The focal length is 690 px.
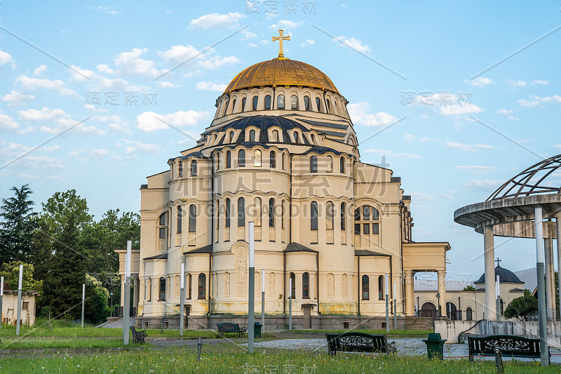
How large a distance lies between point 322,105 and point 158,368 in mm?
44567

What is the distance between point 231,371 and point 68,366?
406cm

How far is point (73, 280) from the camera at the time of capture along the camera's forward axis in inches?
2387

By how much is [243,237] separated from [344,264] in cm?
783

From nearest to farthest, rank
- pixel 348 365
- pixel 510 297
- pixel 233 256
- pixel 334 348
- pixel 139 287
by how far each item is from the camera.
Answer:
pixel 348 365 → pixel 334 348 → pixel 233 256 → pixel 139 287 → pixel 510 297

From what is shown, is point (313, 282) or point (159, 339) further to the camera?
point (313, 282)

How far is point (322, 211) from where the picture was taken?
162 feet

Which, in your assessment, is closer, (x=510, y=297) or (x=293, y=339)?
(x=293, y=339)

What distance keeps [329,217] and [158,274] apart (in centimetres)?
1361

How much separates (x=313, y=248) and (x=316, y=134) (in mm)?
10192

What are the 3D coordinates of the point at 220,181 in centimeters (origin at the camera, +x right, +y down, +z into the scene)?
(-417, -39, 4769)

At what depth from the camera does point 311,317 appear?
47.5 m

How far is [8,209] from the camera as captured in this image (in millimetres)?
74188

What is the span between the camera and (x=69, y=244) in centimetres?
6184

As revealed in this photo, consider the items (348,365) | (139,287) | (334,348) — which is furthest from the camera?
(139,287)

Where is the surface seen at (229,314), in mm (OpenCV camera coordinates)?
(-3413, 8520, 46000)

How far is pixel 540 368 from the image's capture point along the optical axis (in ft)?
52.8

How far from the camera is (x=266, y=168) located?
47.4m

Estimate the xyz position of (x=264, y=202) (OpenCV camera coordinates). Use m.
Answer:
(-1.08, 1.06, 46.97)

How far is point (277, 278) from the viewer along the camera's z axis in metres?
47.3

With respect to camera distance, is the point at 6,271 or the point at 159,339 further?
the point at 6,271

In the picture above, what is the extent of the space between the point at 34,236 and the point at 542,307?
6034 cm

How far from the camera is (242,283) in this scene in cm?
4606
